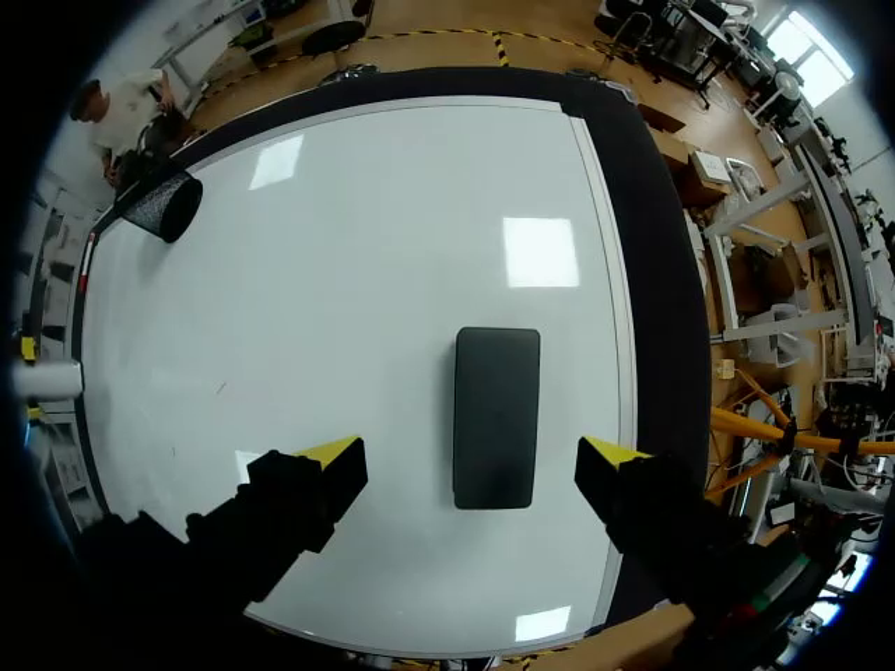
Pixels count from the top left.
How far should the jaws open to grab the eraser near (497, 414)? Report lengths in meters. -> Close to 0.047 meters.
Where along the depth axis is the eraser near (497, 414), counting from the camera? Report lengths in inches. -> Its depth is about 6.2 inches.
